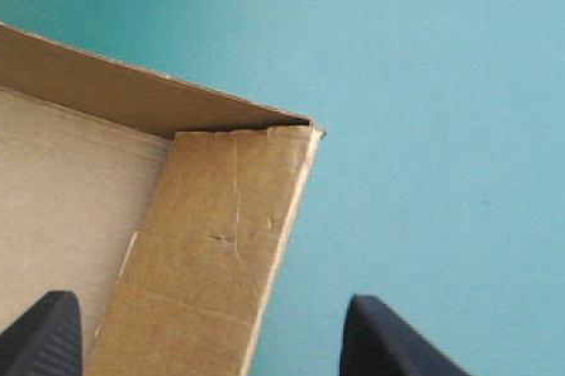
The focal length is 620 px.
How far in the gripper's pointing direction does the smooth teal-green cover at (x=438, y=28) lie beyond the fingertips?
roughly 0.300 meters
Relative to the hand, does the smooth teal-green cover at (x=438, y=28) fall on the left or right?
right
